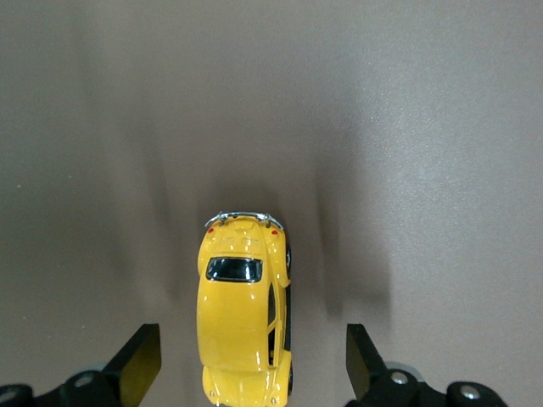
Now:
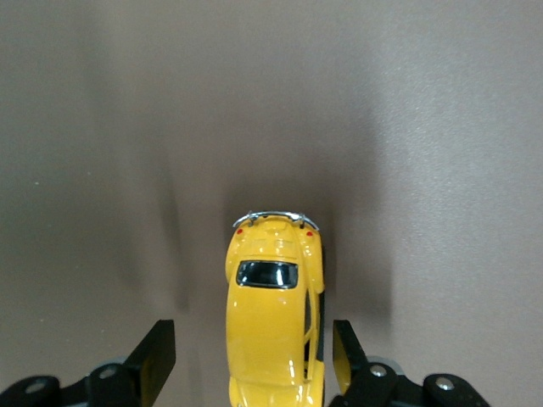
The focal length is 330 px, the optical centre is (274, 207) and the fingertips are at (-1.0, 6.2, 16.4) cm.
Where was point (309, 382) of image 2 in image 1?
[275, 369]
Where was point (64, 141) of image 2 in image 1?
[56, 140]
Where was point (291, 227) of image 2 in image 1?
[258, 226]
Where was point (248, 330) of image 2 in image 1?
[217, 322]
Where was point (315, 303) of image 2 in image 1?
[279, 295]
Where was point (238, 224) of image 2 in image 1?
[210, 223]
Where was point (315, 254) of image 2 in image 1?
[279, 251]
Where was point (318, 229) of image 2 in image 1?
[283, 228]
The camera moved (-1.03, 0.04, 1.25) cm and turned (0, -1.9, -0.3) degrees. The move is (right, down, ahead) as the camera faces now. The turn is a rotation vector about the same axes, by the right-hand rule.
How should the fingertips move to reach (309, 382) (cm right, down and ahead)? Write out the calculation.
In image 1: (275, 369)
Lens distortion: small
With the camera's turn undone = (275, 369) rotated by (0, 1.9, 0.3) degrees = (285, 369)
Disparity in x = 285 − 309 = -24 px
Pixels from centre = 285 − 274 = 11 px
Depth = (focal length × move right − pixels from centre × move ahead) / disparity = (330 × (-1.03) − 11 × 1.25) / (-24) = (-339.9 − 13.75) / (-24) = -353.65 / (-24) = 14.7 cm
Right of the camera ≈ 1.6 cm
Down from the camera ≈ 7.9 cm
From the fingertips = (right, down, depth) − fingertips = (1.6, 7.9, 14.7) − (-1.0, 6.2, 16.4) = (2.6, 1.7, -1.7) cm
Between the fingers? maybe
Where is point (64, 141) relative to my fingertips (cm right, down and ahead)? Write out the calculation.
In image 1: (56, 140)
Lens distortion: small
With the camera's turn undone = (56, 140) rotated by (0, 1.9, 0.3) degrees = (72, 140)
Disparity in x = 72 − 64 = 8 px, too small to triangulate
Estimated depth ≈ 18.0 cm
Right of the camera = (x − centre x) × depth / focal length = (64 − 274) × 18.0 / 330 = -11.5 cm
Down from the camera = (y − centre y) × depth / focal length = (141 − 207) × 18.0 / 330 = -3.6 cm
From the fingertips = (right, down, depth) − fingertips = (-11.5, -3.6, 18.0) − (-1.0, 6.2, 16.4) = (-10.5, -9.8, 1.6) cm
Between the fingers? no
